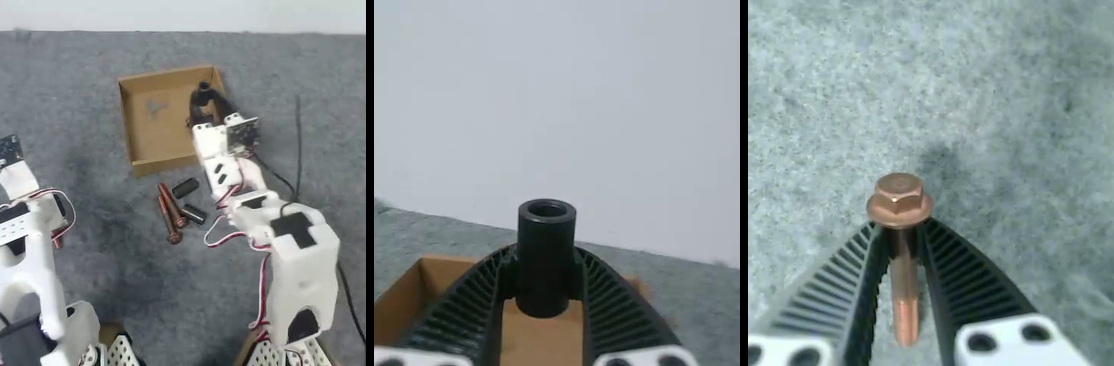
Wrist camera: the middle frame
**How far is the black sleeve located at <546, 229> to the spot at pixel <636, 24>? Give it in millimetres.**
252 mm

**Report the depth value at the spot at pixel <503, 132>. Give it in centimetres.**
36.7 cm

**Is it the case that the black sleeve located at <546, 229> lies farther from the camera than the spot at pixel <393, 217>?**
No

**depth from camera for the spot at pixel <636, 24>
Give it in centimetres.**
29.3 cm

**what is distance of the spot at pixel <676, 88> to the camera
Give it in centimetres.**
29.5 cm

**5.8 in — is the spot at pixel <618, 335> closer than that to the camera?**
Yes

